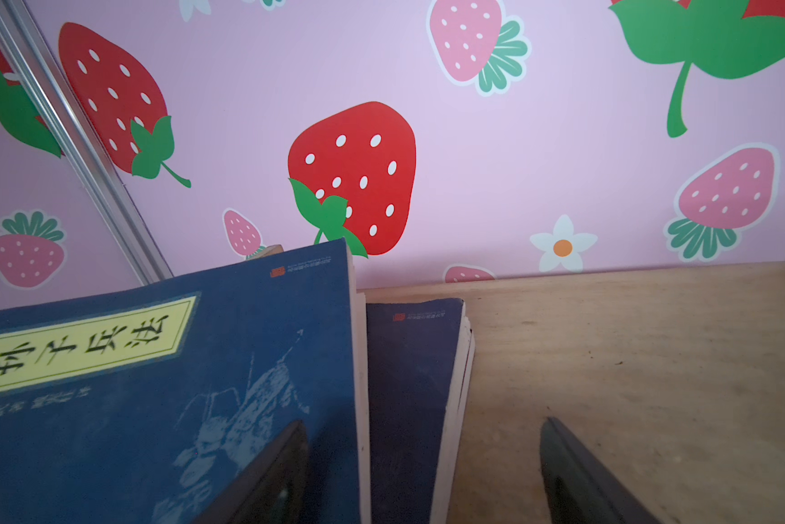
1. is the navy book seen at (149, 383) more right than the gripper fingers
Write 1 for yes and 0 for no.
0
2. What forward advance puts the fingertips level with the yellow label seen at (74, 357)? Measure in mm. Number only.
48
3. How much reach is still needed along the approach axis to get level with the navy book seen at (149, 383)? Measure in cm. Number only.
3.1
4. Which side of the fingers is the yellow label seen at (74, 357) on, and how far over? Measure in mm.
161 to the left
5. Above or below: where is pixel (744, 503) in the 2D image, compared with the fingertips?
below
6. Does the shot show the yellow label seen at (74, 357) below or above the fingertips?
above
